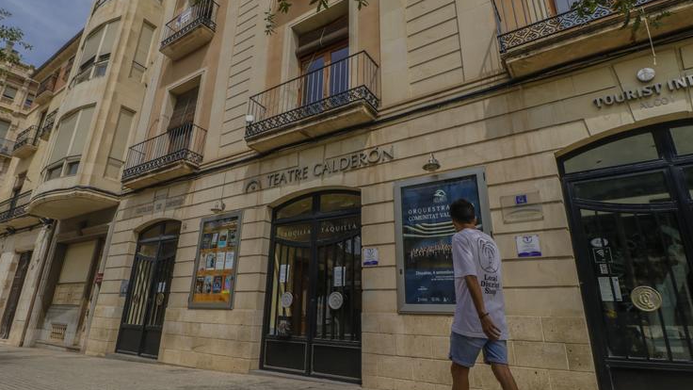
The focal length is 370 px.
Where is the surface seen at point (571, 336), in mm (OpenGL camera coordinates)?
(2692, -1701, -4773)

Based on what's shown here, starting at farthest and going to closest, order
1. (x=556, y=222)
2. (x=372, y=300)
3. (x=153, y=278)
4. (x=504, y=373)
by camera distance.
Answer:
(x=153, y=278)
(x=372, y=300)
(x=556, y=222)
(x=504, y=373)

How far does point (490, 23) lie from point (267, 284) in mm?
6441

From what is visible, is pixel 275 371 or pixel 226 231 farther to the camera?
pixel 226 231

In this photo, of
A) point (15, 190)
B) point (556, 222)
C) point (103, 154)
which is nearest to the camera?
point (556, 222)

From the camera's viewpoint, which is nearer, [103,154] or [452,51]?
[452,51]

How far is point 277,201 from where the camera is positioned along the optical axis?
806 centimetres

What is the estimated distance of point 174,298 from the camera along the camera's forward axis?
29.3 feet

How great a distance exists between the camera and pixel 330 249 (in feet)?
24.1

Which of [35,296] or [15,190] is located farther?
[15,190]

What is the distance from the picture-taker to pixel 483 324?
3.14 metres

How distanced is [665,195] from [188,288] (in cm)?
890

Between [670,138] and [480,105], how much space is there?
2382 millimetres

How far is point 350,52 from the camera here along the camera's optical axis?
26.4ft

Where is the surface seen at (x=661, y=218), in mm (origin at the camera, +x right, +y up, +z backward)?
(3913, -278, -4949)

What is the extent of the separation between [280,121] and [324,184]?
75.2 inches

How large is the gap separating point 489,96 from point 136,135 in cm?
1106

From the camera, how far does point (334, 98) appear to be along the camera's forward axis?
7.49 m

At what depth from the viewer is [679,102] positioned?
4881 mm

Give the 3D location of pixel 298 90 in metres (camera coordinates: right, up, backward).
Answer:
(-1.18, 2.55, -9.01)

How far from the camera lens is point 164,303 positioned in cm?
950

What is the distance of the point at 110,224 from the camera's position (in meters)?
11.6

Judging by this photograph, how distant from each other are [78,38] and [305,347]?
2011cm
